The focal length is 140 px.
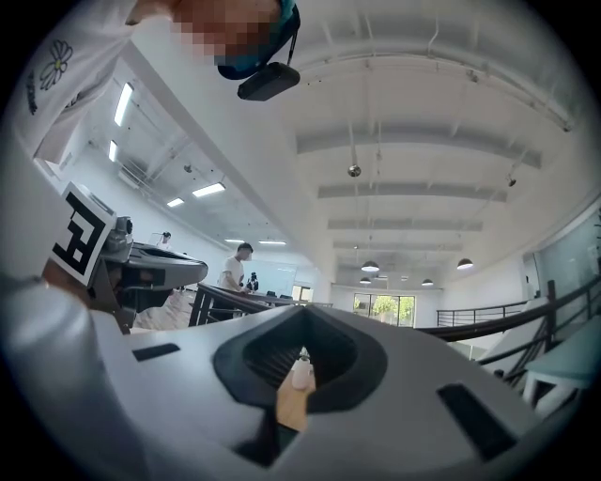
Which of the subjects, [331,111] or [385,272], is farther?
[385,272]

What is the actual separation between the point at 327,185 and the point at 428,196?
250.0cm

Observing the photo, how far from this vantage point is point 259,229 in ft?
20.276

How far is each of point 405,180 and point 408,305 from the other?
216.77 inches

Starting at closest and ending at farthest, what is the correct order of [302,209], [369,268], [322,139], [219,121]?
[219,121], [322,139], [302,209], [369,268]

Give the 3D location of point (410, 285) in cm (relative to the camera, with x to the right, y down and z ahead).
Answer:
(471.4, 210.2, 519.5)

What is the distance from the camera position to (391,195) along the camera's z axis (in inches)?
114.12

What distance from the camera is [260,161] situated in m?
1.549

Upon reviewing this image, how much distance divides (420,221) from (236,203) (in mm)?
5943

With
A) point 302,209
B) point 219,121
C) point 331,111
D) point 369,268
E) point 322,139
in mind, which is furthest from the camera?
point 369,268

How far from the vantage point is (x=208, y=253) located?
238.92 inches

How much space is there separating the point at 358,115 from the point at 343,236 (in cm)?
398.4

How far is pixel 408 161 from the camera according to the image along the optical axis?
2152mm

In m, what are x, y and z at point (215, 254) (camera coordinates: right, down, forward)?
(-4.373, 0.840, 6.395)

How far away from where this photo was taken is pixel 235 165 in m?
1.208

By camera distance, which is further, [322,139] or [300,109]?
[322,139]

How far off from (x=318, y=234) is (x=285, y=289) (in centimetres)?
273.0

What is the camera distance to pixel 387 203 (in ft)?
10.953

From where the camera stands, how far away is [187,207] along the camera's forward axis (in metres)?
4.981

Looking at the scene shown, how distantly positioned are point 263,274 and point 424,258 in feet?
22.702

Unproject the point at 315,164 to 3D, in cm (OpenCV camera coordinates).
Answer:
(24.2, -150.3, 275.4)

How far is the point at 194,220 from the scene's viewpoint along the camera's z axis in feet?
17.224

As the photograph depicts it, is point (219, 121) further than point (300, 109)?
No
